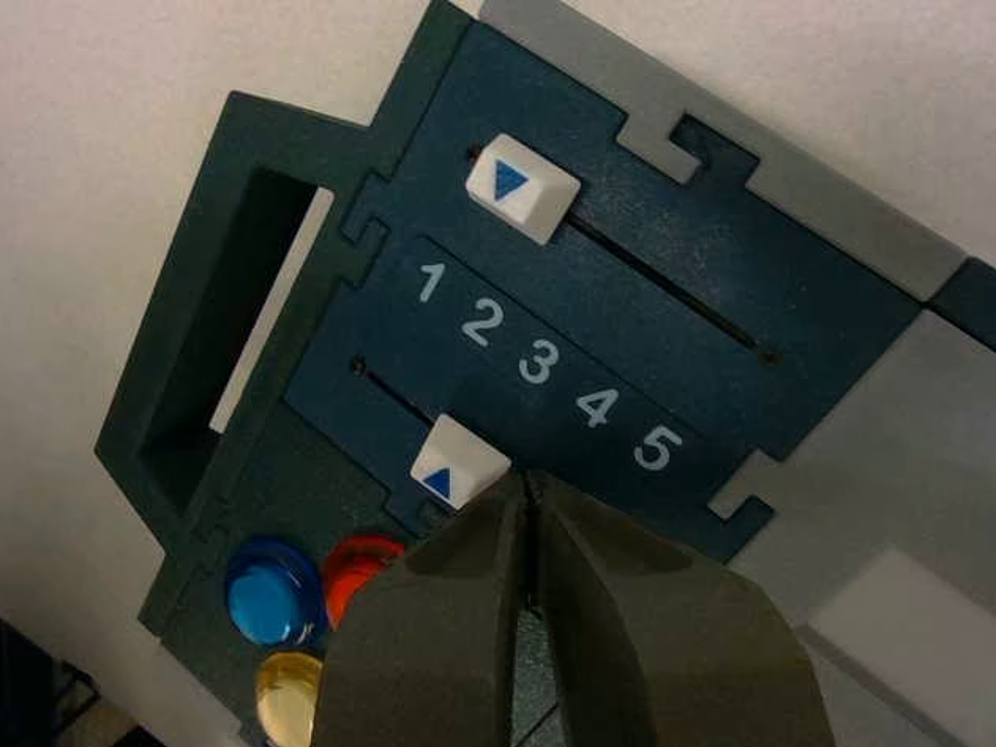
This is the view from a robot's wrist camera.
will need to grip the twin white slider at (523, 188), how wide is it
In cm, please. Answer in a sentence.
Measured across, the twin white slider at (523, 188) comes to 2.0 centimetres.
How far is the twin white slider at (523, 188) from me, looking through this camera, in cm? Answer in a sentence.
The distance between the lens and the twin white slider at (523, 188) is 12.2 centimetres.
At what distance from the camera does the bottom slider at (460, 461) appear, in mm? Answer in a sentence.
From the lens, the bottom slider at (460, 461) is about 146 millimetres away.
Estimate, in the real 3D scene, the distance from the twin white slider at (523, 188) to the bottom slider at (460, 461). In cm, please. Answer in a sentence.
The actual distance between the twin white slider at (523, 188) and the bottom slider at (460, 461) is close to 5.9 centimetres.
